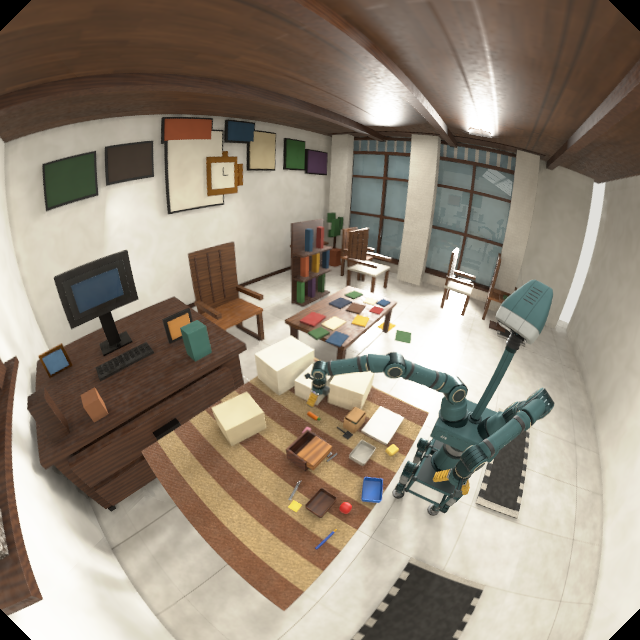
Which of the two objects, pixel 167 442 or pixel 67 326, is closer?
pixel 167 442

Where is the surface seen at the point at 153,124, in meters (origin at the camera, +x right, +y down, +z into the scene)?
(-2.336, -2.742, 2.370)

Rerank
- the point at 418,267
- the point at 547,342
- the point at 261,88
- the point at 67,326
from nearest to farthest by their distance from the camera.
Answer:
the point at 261,88
the point at 67,326
the point at 547,342
the point at 418,267

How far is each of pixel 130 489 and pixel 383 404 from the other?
188.9cm

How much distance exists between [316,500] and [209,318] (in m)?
2.499

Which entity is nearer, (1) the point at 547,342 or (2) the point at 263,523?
(2) the point at 263,523

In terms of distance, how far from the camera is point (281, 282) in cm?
516.9

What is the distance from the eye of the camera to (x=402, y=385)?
106.49 inches

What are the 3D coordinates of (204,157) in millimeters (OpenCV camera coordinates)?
(-1791, -2520, 3203)

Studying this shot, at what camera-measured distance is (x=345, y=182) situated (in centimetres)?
526.6

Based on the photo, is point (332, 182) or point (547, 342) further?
point (332, 182)

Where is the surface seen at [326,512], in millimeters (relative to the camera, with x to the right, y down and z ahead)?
(28, 819, 895)

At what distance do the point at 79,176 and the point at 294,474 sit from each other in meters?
3.873

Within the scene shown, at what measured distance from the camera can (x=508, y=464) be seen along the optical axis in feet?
5.475

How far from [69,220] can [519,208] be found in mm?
6846

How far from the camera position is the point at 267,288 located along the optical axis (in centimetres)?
488.6

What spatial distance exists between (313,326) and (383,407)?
4.826 ft

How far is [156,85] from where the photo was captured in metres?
1.317

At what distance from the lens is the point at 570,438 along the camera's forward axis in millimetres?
1741

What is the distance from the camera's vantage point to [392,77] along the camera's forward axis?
1537mm

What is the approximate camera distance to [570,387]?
7.988ft

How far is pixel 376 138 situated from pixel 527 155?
3.067m

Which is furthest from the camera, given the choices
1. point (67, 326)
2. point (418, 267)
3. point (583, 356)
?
point (418, 267)
